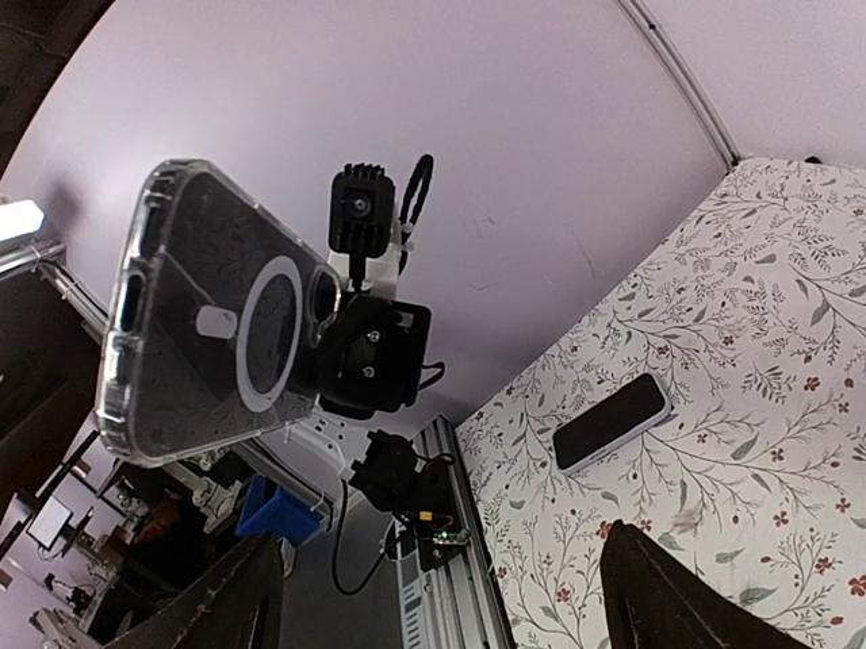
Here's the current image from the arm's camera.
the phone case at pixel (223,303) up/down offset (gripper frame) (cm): up: 4.3
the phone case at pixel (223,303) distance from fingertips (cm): 8.4
